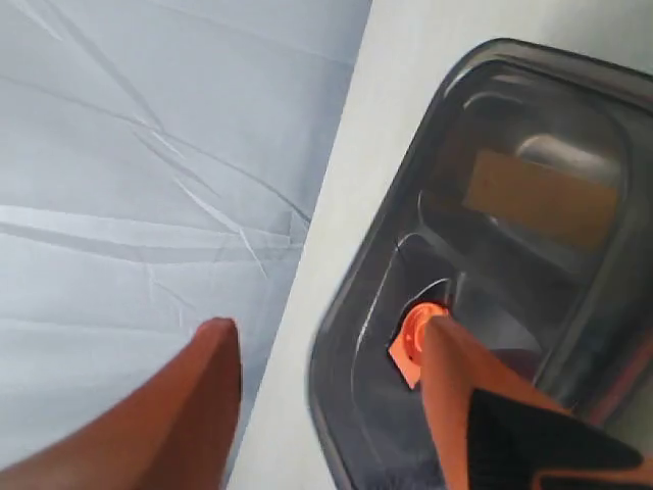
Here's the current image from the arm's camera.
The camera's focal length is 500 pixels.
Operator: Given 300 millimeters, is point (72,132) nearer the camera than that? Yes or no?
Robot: no
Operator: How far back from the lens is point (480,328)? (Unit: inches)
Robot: 12.0 inches
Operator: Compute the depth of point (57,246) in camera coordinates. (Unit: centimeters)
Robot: 60.8 centimeters
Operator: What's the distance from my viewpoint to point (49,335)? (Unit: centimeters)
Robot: 63.4 centimeters
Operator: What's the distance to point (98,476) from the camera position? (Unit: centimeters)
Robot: 6.0 centimeters
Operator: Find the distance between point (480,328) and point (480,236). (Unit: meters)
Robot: 0.065 meters
